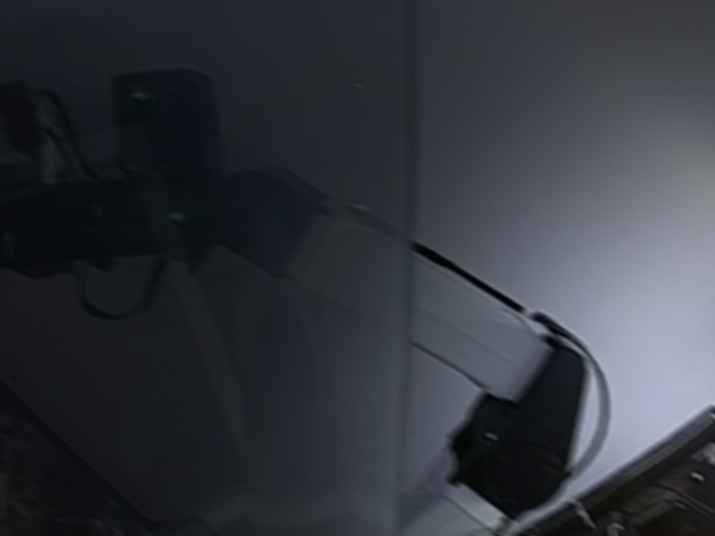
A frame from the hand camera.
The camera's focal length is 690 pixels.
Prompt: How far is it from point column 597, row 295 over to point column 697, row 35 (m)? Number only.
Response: 0.279

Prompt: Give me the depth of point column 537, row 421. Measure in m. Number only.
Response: 0.435

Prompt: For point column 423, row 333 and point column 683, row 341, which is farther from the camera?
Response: point column 683, row 341

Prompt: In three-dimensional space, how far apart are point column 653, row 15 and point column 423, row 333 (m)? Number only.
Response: 0.376

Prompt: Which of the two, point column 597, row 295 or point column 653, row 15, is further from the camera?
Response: point column 597, row 295

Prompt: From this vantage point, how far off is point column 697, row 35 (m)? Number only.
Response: 0.575

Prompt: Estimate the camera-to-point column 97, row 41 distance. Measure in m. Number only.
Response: 0.506

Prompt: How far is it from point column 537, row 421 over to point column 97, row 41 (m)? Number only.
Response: 0.439

